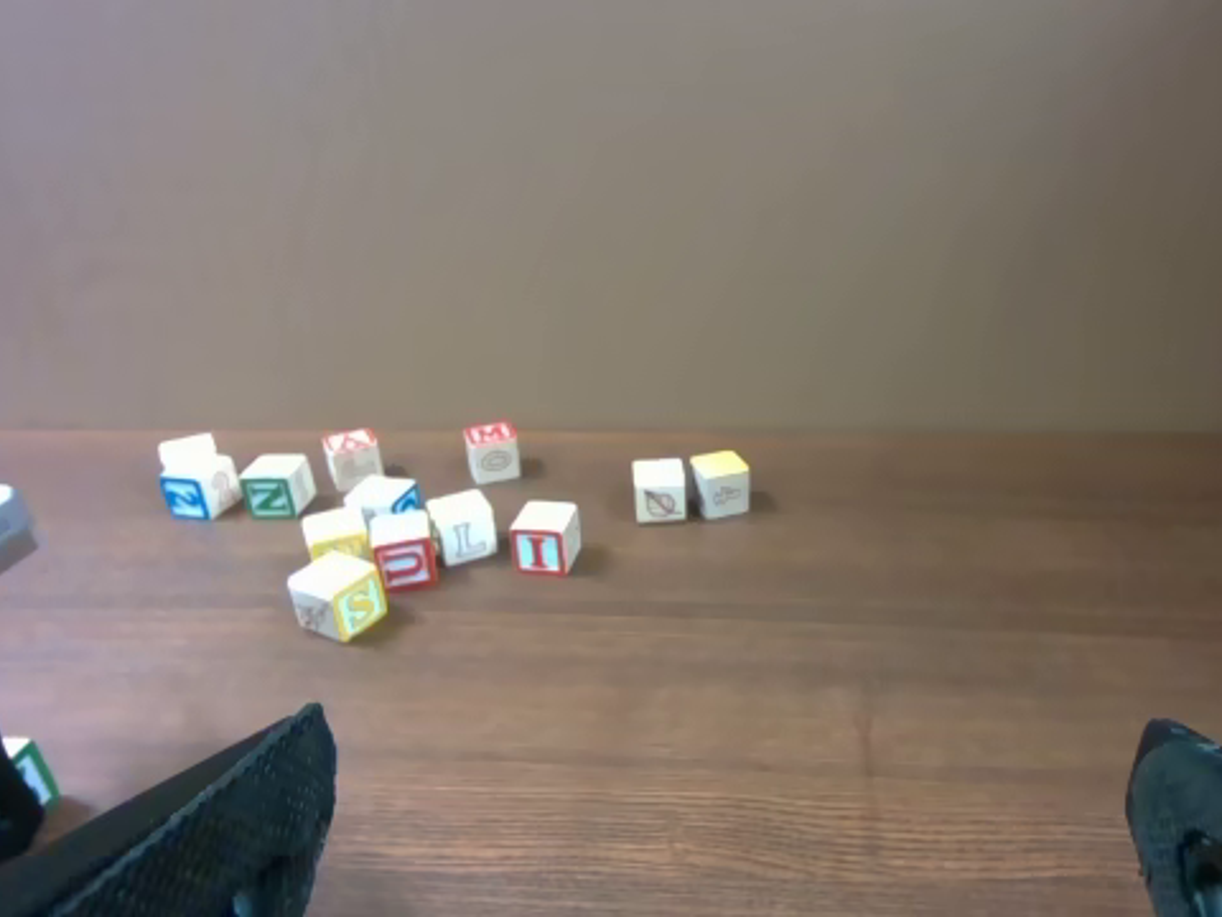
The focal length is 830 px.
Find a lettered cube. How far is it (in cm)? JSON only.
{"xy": [337, 589], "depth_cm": 39.3}
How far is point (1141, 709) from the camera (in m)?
0.365
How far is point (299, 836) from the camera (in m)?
0.087
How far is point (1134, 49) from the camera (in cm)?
52.3
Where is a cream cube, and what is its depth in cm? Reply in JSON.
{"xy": [462, 510], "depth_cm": 46.1}
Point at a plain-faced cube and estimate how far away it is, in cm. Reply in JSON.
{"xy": [347, 447], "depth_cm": 54.0}
